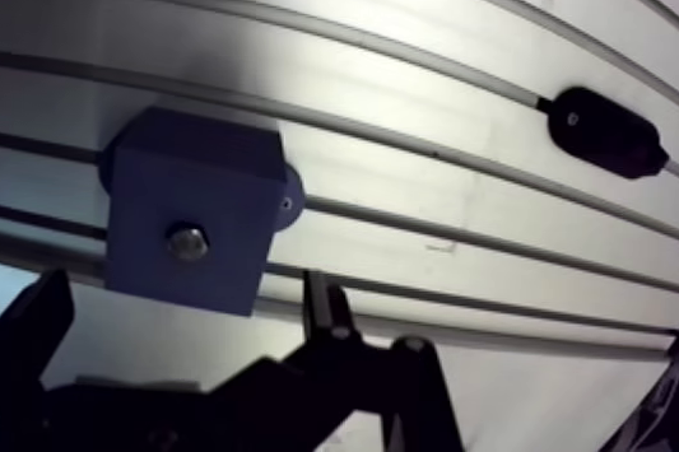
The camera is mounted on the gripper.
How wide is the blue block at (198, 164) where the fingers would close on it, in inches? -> 2.9 in.
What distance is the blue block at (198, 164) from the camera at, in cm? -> 20.1 cm.
